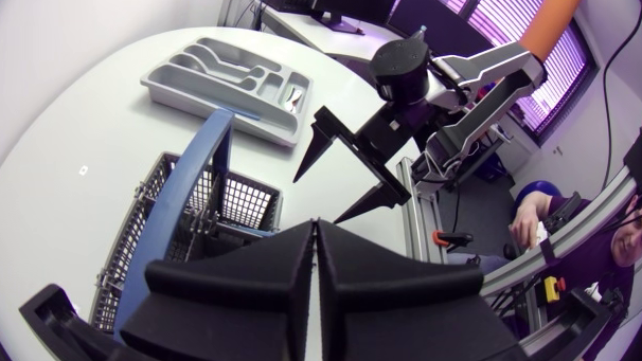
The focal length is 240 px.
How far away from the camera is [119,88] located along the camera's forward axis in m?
0.38

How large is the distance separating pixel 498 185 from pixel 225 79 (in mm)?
3442

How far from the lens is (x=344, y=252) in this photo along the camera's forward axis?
63 millimetres

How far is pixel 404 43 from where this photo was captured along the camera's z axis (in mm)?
219

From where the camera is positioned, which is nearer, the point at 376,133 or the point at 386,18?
the point at 376,133

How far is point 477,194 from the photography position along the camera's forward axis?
7.289 feet

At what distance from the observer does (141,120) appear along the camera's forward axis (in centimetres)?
36.6

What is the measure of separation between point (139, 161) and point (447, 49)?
188.8 cm

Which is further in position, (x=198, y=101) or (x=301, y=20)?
(x=301, y=20)

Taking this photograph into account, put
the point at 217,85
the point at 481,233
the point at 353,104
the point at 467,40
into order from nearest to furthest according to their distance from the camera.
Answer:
the point at 217,85, the point at 353,104, the point at 467,40, the point at 481,233

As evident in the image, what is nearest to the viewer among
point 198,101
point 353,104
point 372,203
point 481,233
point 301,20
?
point 372,203

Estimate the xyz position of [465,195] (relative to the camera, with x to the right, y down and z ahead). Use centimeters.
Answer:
(144.4, 16.8, 209.0)

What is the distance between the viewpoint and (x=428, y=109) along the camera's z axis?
262 millimetres

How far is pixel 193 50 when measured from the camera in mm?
494

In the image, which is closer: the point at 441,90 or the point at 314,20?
the point at 441,90

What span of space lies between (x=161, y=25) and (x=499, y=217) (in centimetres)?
323.7

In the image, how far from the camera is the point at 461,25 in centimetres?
124.2

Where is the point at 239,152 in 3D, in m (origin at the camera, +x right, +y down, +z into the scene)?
(-0.150, -0.050, 0.424)

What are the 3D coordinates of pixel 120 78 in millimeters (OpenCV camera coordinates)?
(-493, -240, 394)

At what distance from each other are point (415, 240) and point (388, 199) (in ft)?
0.63

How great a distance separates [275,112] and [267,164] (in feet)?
0.42

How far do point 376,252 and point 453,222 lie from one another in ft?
6.70

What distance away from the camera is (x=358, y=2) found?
110.0 cm
